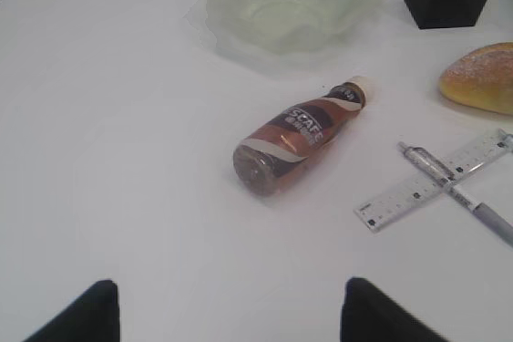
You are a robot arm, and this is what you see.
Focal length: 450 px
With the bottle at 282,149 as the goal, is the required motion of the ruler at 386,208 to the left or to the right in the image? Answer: left
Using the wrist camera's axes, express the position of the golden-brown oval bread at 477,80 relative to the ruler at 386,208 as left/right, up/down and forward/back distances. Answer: right: 103 millimetres, up: 125 millimetres, forward: 37 millimetres
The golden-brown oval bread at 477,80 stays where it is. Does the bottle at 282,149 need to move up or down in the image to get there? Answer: up
